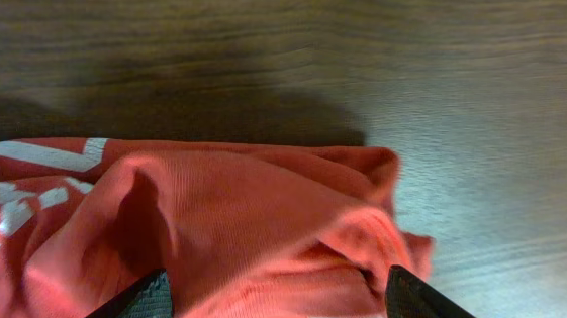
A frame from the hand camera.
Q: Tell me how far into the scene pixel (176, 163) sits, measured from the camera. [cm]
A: about 12.4 centimetres
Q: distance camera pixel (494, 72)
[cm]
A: about 19.6 centimetres
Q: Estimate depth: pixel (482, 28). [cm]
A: about 18.4 centimetres
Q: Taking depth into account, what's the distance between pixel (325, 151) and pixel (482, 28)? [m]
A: about 0.115 metres
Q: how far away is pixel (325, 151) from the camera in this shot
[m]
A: about 0.167 metres
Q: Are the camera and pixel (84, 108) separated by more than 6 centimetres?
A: yes
